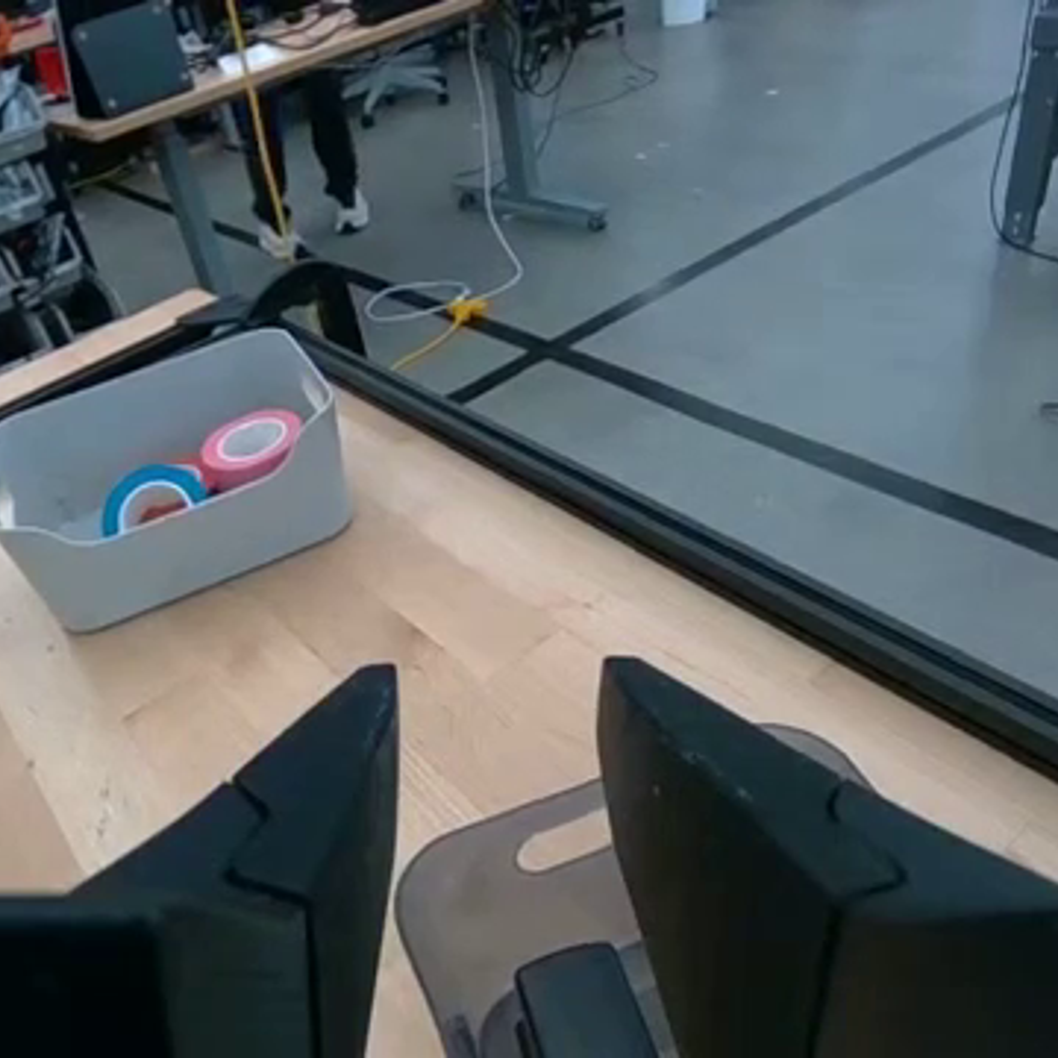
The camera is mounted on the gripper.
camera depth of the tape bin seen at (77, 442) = 59.5 cm
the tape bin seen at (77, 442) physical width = 18.1 cm
